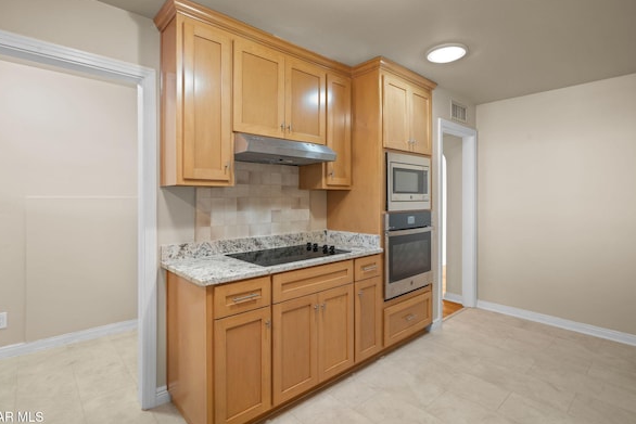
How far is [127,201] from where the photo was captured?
3365 millimetres

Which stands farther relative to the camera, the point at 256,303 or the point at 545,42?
the point at 545,42

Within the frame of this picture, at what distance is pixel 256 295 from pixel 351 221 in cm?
130

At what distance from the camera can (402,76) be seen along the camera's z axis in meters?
2.90

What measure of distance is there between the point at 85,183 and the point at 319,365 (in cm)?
279

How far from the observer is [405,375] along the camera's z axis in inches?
98.2

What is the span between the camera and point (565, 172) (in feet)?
11.2

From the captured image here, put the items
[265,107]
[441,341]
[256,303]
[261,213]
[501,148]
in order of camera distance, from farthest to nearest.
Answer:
[501,148], [441,341], [261,213], [265,107], [256,303]

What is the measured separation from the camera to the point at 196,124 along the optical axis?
1.92 m

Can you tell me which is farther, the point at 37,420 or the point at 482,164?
the point at 482,164

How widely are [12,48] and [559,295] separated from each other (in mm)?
4810

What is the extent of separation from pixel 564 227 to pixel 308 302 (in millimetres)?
2969

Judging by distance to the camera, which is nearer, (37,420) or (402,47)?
(37,420)

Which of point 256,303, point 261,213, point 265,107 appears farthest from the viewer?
point 261,213

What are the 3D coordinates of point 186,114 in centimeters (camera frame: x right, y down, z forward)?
(-77, -57, 188)

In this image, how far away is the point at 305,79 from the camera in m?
2.48

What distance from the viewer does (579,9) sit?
78.5 inches

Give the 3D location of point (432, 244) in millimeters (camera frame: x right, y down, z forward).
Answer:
(1147, 326, 3284)

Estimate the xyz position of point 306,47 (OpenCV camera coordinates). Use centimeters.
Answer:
(-9, -125, 245)

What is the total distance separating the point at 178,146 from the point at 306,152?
85 cm

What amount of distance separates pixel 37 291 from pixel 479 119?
16.2ft

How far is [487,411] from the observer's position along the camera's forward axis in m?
2.08

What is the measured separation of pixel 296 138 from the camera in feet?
7.89
